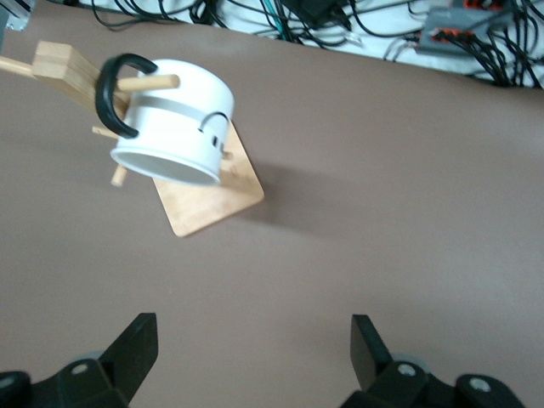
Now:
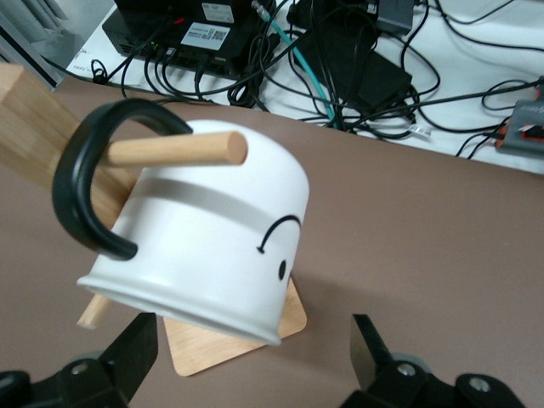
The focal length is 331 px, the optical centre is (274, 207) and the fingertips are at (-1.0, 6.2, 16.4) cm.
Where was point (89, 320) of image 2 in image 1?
[117, 180]
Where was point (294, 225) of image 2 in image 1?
[222, 118]
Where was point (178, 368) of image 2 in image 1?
[176, 231]
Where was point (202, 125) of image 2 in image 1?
[163, 62]
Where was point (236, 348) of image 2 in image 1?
[215, 215]
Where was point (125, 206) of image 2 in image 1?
[127, 112]
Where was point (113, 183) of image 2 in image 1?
[119, 101]
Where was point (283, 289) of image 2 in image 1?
[217, 152]
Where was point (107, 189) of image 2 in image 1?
[116, 105]
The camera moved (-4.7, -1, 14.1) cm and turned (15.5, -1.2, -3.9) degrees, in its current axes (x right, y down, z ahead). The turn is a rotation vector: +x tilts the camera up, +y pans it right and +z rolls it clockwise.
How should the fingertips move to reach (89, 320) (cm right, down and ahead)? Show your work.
Match in image 1: (117, 180)
Lens distortion: small
Without the rotation = (117, 180) rotated by (-15.5, 1.2, 3.9) degrees = (123, 260)
Parallax in y = 260 - 320 = -60 px
Pixels from centre = 260 - 207 = 53 px
Depth = (focal length · move down - pixels from centre · move ahead) / parallax = (331 · (-1) - 53 · 14.1) / (-60) = (-331 - 747.3) / (-60) = -1078.3 / (-60) = 18.0 cm
Right of the camera ≈ -10.2 cm
Down from the camera ≈ 6.2 cm
Offset = (right, down, depth) - fingertips = (-10.2, 6.2, 18.0) - (-1.0, 6.2, 16.4) = (-9.2, 0.0, 1.6) cm
Between the fingers? no
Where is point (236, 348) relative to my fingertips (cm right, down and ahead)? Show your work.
Match in image 1: (215, 215)
Lens distortion: small
Without the rotation = (215, 215) rotated by (-15.5, 1.2, 3.9) degrees = (216, 303)
Parallax in y = 303 - 348 = -45 px
Pixels from centre = 303 - 207 = 96 px
Depth = (focal length · move down - pixels from centre · move ahead) / parallax = (331 · (-1) - 96 · 14.1) / (-45) = (-331 - 1353.6) / (-45) = -1684.6 / (-45) = 37.4 cm
Right of the camera = (x - centre x) · depth / focal length = (236 - 274) · 37.4 / 331 = -4.3 cm
Down from the camera = (y - centre y) · depth / focal length = (348 - 207) · 37.4 / 331 = 15.9 cm
Offset = (right, down, depth) - fingertips = (-4.3, 15.9, 37.4) - (-1.0, 6.2, 16.4) = (-3.3, 9.7, 21.0) cm
Between the fingers? no
